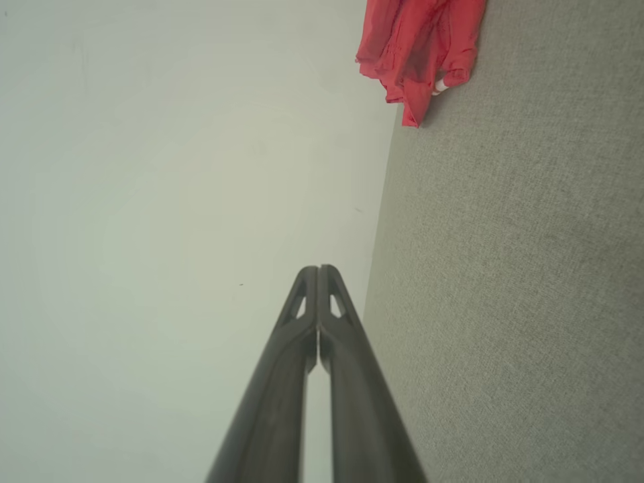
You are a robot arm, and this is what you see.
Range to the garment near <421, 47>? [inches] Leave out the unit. 10.8
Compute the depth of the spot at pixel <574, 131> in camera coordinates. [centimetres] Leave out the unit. 17.0
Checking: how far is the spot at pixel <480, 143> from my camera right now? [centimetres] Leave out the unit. 25.4
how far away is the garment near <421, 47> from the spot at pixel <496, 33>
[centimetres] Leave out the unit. 5.6
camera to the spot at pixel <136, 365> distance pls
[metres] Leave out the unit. 0.729
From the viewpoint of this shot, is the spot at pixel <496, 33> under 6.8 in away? Nope.
